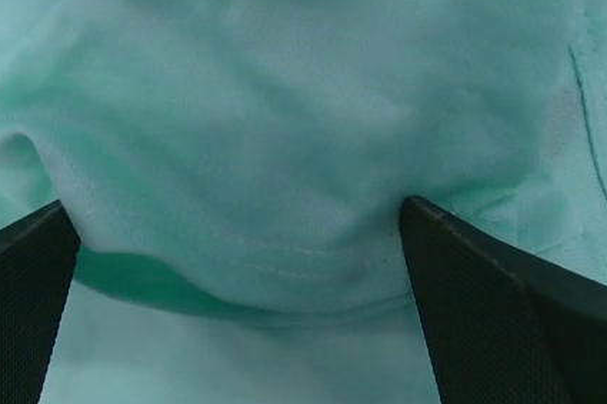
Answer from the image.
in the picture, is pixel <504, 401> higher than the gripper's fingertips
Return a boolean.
False
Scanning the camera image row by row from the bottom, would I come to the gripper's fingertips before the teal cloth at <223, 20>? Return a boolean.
True
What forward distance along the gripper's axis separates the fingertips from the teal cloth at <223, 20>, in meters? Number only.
0.027
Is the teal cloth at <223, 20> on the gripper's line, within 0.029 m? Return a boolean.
False
